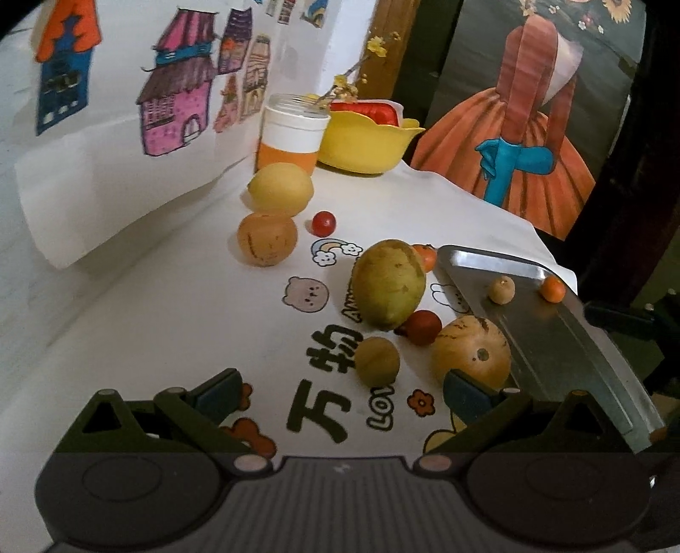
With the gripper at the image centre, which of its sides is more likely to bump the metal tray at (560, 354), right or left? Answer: right
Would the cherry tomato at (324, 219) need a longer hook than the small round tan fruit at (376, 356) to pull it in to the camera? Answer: yes
